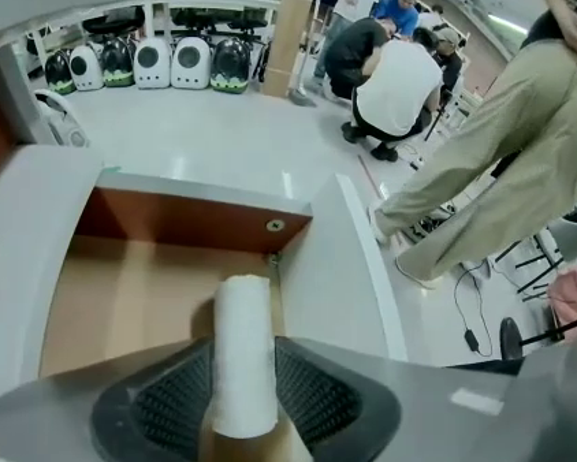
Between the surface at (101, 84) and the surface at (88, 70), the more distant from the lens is the surface at (101, 84).
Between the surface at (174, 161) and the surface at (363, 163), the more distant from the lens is the surface at (363, 163).
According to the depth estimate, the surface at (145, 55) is 107 cm from the camera.
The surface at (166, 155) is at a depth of 92 cm.
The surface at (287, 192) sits 104 cm from the camera.
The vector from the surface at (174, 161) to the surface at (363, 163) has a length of 122 cm.
